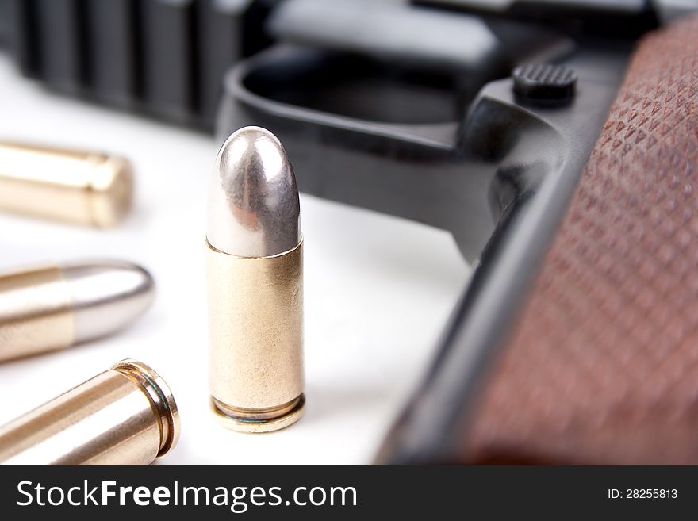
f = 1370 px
> What's the z-distance of the silver bullet tip at (253, 197) from the camera, in mm? A rough figure will do.
The estimated depth of the silver bullet tip at (253, 197) from the camera is 137 mm.
> Q: distance between the spot at (236, 147) and the gold bullet casing at (256, 339), in mm? A rough figure will do.
Going straight from the spot at (236, 147) to the gold bullet casing at (256, 339) covers 20 mm.
> The spot at (627, 403): less than 50 mm from camera? Return a boolean.
false
> Need depth of the cartridge case rim at (258, 423) from the camera. (Unit: mm) A rough figure will do.
Measured from the camera, the cartridge case rim at (258, 423) is 146 mm away.
